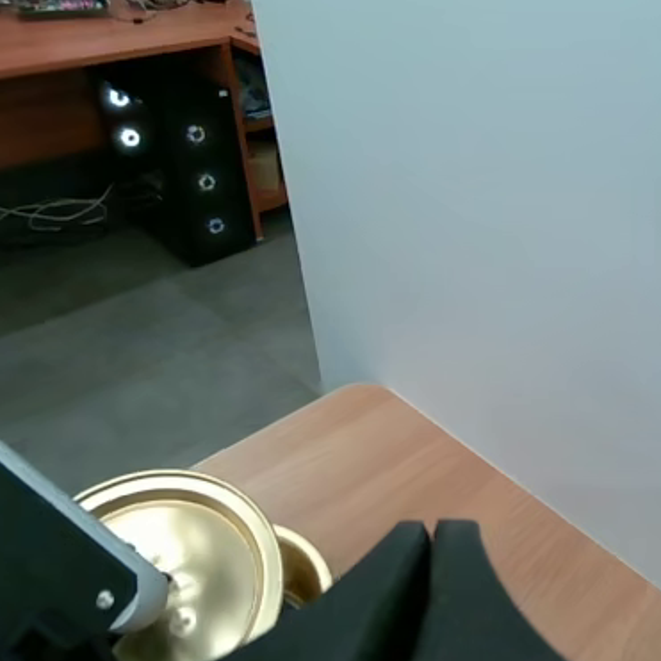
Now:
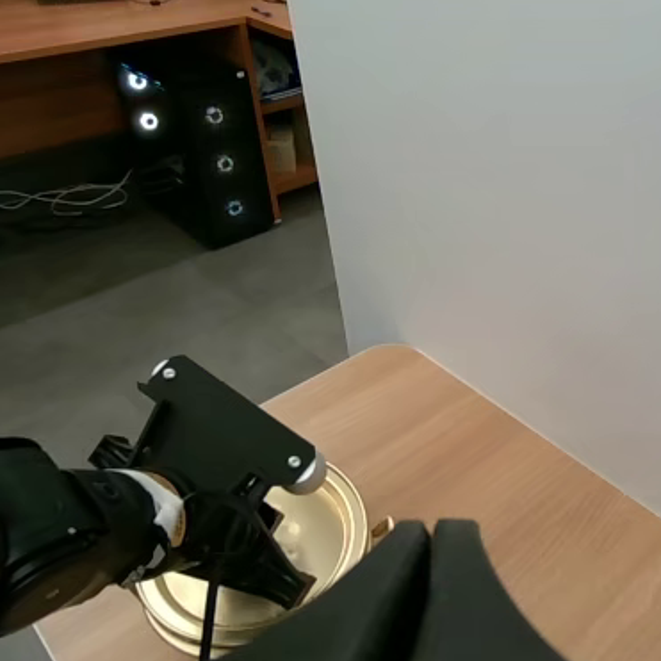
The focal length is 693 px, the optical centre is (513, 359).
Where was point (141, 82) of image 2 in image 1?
[123, 99]
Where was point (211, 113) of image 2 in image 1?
[192, 131]
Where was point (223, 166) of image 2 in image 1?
[205, 184]
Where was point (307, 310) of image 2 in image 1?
[287, 331]
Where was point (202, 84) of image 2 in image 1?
[183, 102]
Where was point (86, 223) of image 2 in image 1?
[65, 239]
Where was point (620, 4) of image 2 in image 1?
[586, 70]
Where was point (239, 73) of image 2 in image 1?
[222, 92]
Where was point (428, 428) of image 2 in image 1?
[399, 472]
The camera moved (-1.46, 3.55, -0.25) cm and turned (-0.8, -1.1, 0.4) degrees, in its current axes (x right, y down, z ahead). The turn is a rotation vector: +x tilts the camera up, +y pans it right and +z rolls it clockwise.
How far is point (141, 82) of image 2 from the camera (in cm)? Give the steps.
Match in image 1: (123, 99)
Lens distortion: small
With the camera's turn undone = (123, 99) rotated by (0.8, 1.1, -0.4) degrees = (137, 93)
Disparity in y = 93 − 82 = 11 px
Pixels from centre = 93 − 359 = -266 px
Depth = (focal length × move down − pixels from centre × move ahead) ÷ disparity = (693 × 3.55 − (-266) × (-0.25)) ÷ 11 = (2460.15 − 66.5) ÷ 11 = 2393.65 ÷ 11 = 217.6 cm
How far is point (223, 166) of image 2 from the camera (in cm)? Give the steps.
Match in image 1: (205, 184)
Lens distortion: small
With the camera's turn undone = (205, 184) rotated by (0.8, 1.1, -0.4) degrees = (218, 177)
Disparity in y = 177 − 166 = 11 px
Pixels from centre = 177 − 359 = -182 px
Depth = (focal length × move down − pixels from centre × move ahead) ÷ disparity = (693 × 3.55 − (-182) × (-0.25)) ÷ 11 = (2460.15 − 45.5) ÷ 11 = 2414.65 ÷ 11 = 219.5 cm
